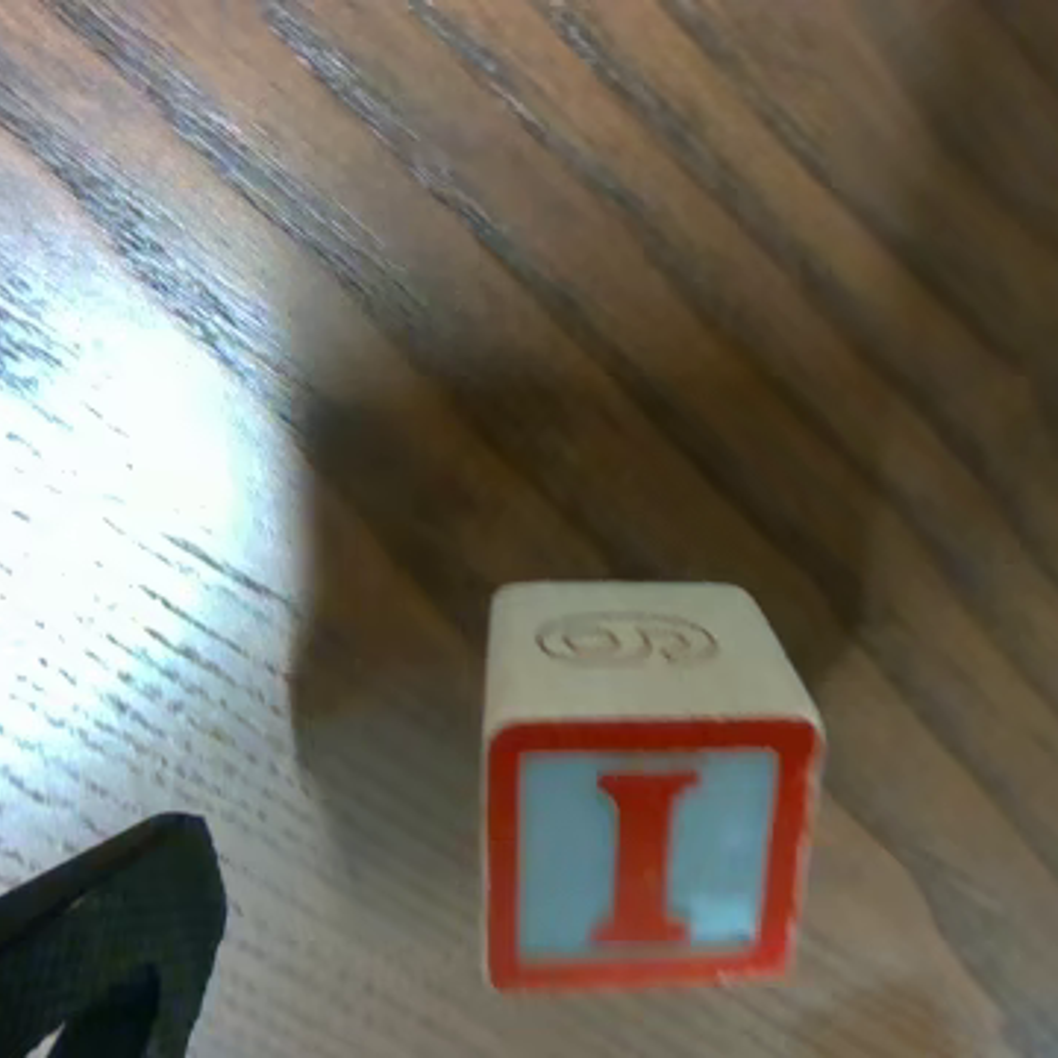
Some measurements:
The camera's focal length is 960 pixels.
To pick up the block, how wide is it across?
About 29mm
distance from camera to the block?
About 81mm
